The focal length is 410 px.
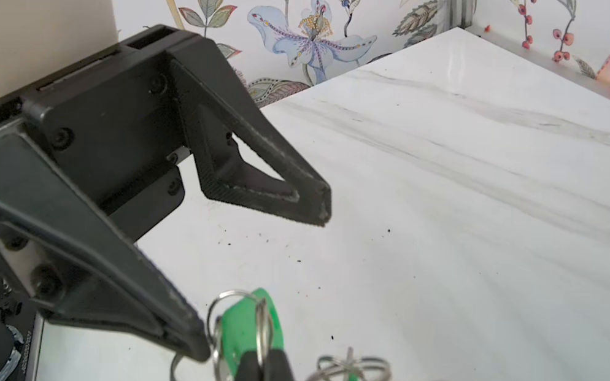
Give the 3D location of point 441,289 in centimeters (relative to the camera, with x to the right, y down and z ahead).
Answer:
(11.9, 8.0, 39.9)

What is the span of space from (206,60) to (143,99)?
0.028 m

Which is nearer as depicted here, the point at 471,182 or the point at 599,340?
the point at 599,340

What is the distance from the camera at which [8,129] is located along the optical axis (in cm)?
12.3

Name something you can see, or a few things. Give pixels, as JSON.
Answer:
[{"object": "green tag", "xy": [240, 323]}]

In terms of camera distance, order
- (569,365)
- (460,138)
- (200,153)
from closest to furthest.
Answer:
(200,153)
(569,365)
(460,138)

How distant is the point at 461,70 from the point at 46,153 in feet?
2.017

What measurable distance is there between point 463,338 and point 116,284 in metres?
0.327

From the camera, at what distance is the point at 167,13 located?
58.0cm

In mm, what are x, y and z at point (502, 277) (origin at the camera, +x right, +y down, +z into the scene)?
(171, 68, 398)

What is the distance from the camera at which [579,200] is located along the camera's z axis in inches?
17.35

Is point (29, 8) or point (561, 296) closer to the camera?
point (29, 8)

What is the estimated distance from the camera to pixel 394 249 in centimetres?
43.6

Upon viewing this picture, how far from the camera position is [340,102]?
24.87 inches

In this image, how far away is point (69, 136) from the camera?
0.132 m

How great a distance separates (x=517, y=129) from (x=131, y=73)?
49.7cm

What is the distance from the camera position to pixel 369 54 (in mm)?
752

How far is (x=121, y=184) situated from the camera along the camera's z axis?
6.28 inches
